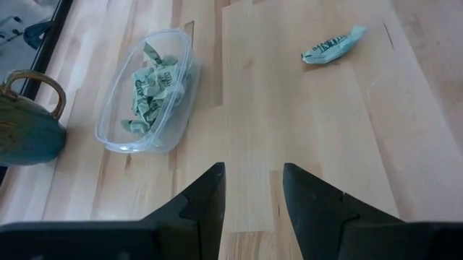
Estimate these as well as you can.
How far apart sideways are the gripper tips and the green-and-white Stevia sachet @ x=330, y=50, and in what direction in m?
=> Right by 0.080 m.
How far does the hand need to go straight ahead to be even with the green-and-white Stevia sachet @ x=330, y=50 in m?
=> ~0.136 m.
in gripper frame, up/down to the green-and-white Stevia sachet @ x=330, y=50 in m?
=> Up by 0.053 m.
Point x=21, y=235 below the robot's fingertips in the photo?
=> Yes.
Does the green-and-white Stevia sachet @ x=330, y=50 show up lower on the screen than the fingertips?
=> No.
